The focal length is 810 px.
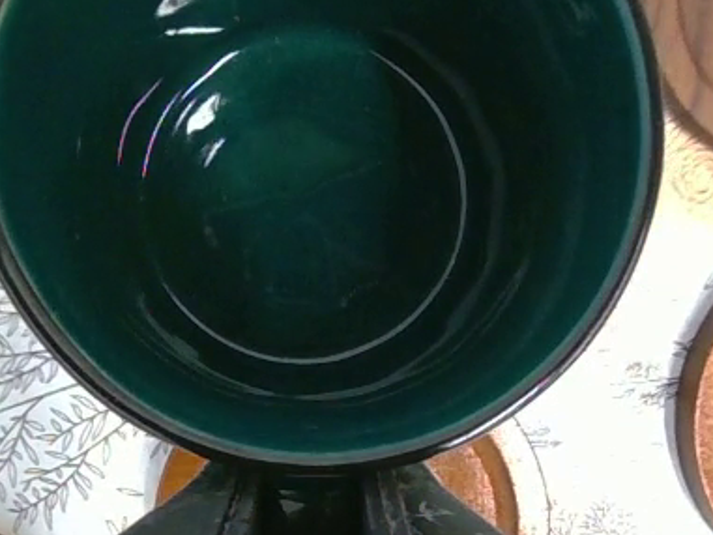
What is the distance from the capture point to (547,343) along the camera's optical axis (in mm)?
108

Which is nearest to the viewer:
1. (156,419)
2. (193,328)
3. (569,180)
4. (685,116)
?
(156,419)

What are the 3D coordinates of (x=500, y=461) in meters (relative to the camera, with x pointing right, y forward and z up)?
(0.040, 0.222, -0.054)

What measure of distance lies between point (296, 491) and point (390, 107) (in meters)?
0.071

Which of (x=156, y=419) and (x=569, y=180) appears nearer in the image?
(x=156, y=419)

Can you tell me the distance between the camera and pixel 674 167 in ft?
0.764

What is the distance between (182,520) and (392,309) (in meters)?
0.070

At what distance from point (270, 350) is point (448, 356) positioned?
1.39 inches

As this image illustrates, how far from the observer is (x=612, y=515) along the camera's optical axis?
0.757 feet

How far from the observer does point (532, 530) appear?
0.229m

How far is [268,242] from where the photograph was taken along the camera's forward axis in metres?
0.149

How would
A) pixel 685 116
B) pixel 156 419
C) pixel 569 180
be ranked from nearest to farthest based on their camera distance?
pixel 156 419 → pixel 569 180 → pixel 685 116

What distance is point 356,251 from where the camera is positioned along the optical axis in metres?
0.150

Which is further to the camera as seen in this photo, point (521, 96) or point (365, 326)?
point (365, 326)

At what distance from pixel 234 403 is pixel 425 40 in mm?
68

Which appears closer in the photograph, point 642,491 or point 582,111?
point 582,111

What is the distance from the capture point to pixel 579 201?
4.64 inches

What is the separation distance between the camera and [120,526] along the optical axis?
22.2 cm

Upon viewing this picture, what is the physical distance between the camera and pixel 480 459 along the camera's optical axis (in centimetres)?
22.1

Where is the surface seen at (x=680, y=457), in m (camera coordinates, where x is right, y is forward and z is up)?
(0.094, 0.232, -0.055)

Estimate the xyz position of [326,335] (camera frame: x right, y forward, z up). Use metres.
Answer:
(-0.006, 0.150, -0.013)

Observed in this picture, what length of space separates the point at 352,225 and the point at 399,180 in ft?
0.039

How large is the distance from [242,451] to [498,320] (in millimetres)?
48
